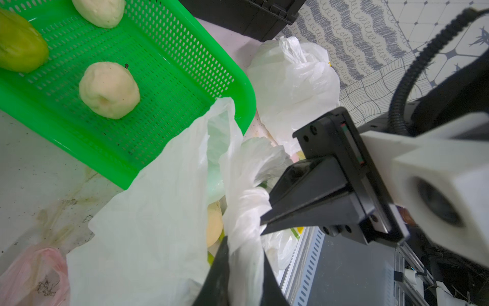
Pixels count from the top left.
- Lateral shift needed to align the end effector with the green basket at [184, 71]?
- left by 11.8cm
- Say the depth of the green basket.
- 35.8cm
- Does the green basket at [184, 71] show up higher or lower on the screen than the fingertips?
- higher
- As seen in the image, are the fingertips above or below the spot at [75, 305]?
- above
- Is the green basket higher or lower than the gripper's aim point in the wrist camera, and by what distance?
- up by 6.0cm
